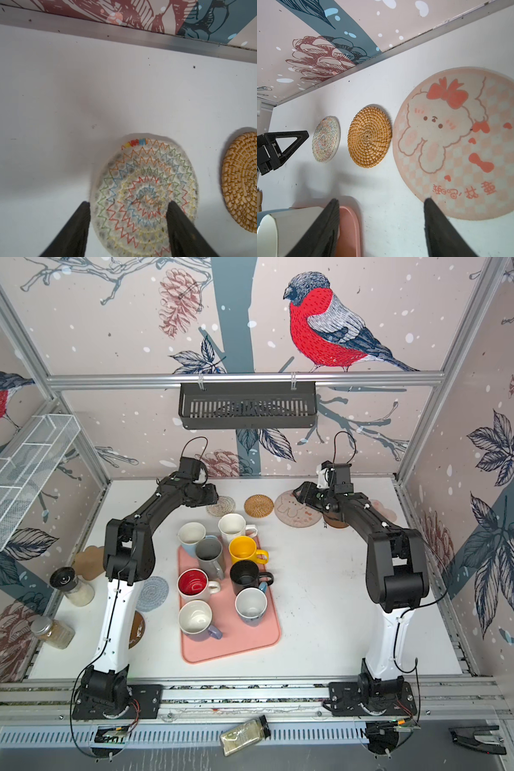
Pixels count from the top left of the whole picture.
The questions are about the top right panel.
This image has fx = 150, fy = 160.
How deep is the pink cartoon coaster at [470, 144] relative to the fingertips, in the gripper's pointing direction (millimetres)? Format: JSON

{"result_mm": 89}

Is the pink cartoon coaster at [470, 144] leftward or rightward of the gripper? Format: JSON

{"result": "right"}

